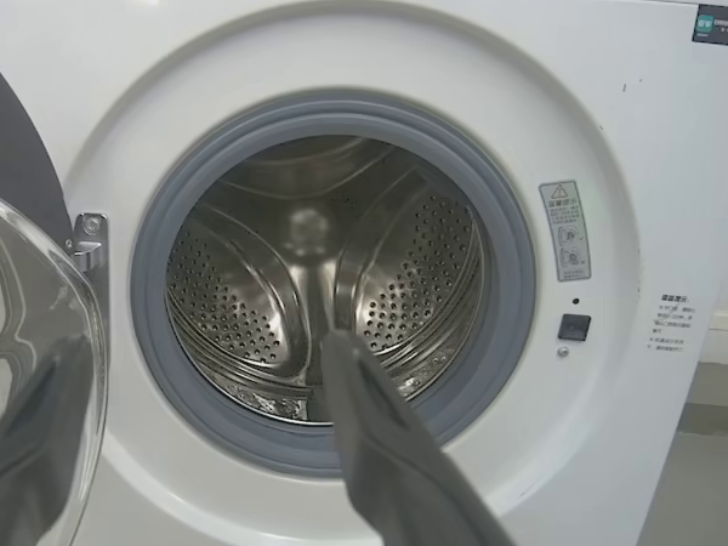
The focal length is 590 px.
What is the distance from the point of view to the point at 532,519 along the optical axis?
1.787 feet

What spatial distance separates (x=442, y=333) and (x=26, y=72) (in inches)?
15.56

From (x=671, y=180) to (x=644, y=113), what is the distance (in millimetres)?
51

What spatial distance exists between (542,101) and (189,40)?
25.5 centimetres

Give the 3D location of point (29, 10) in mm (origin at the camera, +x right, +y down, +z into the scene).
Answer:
(-245, -200, 403)

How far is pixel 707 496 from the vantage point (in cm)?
126.0

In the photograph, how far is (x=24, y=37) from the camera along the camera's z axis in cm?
40.4

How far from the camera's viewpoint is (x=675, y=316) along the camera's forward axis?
0.497 meters

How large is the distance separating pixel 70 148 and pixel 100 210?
0.054 meters

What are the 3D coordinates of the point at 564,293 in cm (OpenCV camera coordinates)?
(15.1, 1.7, 51.1)

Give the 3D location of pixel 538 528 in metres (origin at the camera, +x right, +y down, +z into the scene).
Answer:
(0.145, 0.219, 0.545)

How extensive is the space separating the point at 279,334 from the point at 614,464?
0.287 m

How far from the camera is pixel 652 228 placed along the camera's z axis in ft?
1.582

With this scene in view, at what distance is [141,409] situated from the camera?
51.5 cm

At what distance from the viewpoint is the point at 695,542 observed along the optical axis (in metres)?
1.104

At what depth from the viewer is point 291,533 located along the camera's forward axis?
54.5cm

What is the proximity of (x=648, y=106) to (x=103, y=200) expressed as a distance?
0.394m

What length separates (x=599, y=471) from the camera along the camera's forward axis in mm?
531
